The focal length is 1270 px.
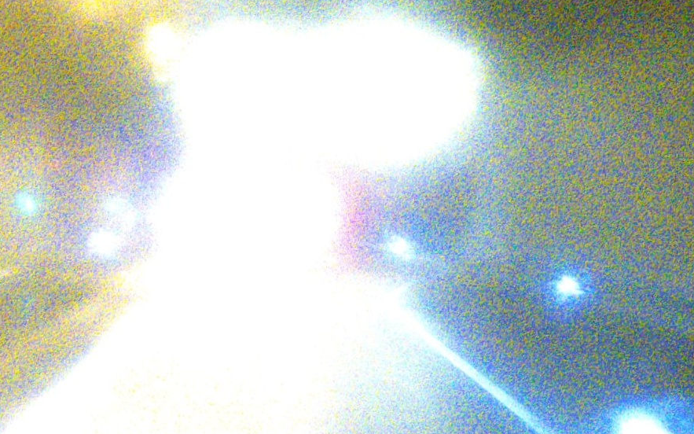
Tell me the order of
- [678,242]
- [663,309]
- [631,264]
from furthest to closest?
[631,264], [678,242], [663,309]

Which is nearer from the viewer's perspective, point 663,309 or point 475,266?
point 663,309

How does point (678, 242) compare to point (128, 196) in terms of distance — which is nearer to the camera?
point (678, 242)

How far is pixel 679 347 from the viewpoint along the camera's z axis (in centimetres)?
1469

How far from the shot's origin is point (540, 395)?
32.7 ft

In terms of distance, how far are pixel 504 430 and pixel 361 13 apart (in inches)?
1160

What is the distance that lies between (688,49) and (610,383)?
9.74 meters

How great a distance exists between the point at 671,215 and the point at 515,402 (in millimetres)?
12321

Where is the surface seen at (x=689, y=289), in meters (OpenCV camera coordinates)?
(5.65, 1.14, 21.14)

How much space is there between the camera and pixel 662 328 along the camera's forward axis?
1681 cm

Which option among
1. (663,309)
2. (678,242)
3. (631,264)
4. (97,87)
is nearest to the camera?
(663,309)

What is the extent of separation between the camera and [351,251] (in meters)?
38.1

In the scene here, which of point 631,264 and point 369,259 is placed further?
point 369,259

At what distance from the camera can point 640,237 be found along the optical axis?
2426 centimetres

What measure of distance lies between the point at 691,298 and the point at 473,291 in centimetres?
1733

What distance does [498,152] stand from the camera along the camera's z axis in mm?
38012

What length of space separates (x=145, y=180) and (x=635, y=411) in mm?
29940

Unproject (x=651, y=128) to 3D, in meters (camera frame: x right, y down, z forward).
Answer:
(5.57, -1.54, 23.42)

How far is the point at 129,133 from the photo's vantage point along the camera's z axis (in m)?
37.4

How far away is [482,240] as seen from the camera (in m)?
38.1

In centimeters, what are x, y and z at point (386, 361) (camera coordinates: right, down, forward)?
(117, 411, 3803)

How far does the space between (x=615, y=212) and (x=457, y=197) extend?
12.9m

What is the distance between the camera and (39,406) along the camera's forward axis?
9344 millimetres
